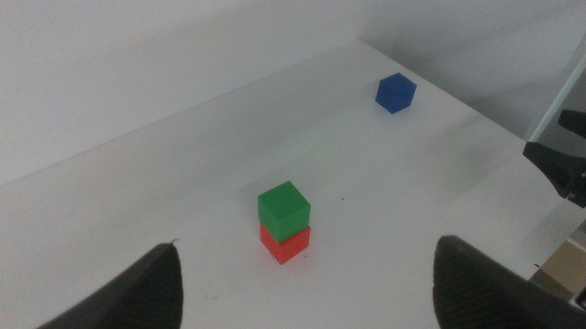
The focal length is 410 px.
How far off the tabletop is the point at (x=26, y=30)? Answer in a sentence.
Relative to the tabletop, the height of the point at (x=26, y=30) is 9.3 inches.
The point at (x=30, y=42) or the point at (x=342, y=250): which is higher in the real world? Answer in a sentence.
The one that's higher is the point at (x=30, y=42).
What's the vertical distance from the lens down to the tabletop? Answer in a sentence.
The camera is 20.7 inches above the tabletop.
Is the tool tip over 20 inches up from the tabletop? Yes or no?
no
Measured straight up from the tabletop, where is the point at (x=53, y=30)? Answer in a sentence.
The point at (x=53, y=30) is 8.9 inches above the tabletop.
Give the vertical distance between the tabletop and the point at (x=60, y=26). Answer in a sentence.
Relative to the tabletop, the height of the point at (x=60, y=26) is 9.0 inches.
